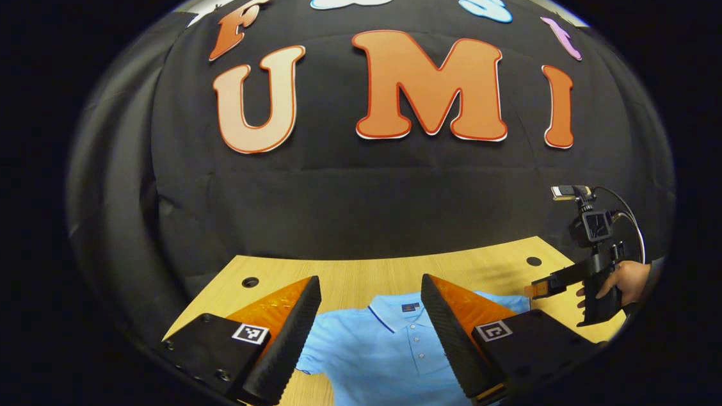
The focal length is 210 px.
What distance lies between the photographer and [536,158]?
400mm

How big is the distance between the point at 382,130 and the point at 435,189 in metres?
0.20

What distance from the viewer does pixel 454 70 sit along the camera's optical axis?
1.126ft

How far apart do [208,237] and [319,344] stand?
1.904 feet

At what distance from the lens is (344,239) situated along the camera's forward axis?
1.867 ft

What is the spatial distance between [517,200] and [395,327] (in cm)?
49.8

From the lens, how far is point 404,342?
10.93 inches

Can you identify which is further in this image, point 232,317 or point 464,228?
point 464,228

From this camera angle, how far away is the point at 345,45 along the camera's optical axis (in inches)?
13.88

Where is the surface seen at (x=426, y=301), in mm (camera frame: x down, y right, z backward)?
(82, 47, -127)

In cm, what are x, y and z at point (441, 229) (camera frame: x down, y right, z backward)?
(8.4, 22.2, -52.8)

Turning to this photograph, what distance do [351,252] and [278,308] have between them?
49.9 cm

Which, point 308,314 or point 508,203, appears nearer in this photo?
point 308,314

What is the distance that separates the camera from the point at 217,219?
594mm

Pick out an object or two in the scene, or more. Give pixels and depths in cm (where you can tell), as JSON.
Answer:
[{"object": "light blue polo shirt", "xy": [388, 360]}, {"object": "wooden table", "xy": [369, 277], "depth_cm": 52.5}]

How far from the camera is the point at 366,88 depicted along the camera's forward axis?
395 mm

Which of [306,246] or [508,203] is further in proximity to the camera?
[306,246]

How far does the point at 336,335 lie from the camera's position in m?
0.33
